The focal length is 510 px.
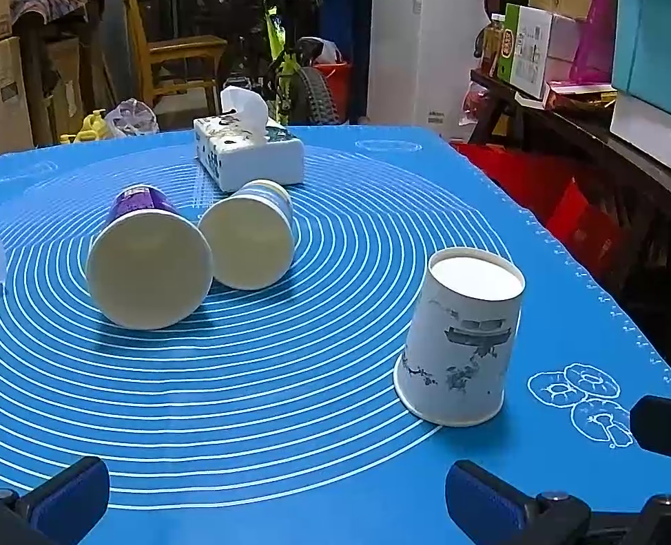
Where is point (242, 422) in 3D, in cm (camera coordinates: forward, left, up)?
(25.8, 4.8, -7.8)

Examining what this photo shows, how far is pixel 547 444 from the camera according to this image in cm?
25.7

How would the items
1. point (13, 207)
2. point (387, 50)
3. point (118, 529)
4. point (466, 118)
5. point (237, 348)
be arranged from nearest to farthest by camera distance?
point (118, 529), point (237, 348), point (13, 207), point (466, 118), point (387, 50)

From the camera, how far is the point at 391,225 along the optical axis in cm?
46.6

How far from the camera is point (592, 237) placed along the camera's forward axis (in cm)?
88.1

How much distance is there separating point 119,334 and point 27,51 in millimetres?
1247

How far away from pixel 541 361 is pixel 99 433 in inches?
10.73

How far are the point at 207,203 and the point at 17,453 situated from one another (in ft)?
1.035

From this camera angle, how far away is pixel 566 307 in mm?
374

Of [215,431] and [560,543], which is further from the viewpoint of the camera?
[215,431]

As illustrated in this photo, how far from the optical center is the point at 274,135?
0.516 m

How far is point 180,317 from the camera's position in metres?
0.321

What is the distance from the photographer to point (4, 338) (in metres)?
0.299

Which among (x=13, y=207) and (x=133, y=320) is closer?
(x=133, y=320)

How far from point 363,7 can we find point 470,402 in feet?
6.995

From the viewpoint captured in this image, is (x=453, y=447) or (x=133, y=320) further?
(x=133, y=320)

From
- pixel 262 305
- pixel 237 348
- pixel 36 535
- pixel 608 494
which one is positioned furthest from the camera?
pixel 262 305

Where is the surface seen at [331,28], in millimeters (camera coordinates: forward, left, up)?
(2284, -4, 1179)

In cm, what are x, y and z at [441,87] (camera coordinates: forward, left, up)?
(153.2, -33.9, 58.9)

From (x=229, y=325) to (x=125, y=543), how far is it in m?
0.164

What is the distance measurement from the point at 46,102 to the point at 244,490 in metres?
1.602

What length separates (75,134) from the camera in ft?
5.252

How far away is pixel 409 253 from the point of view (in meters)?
0.426
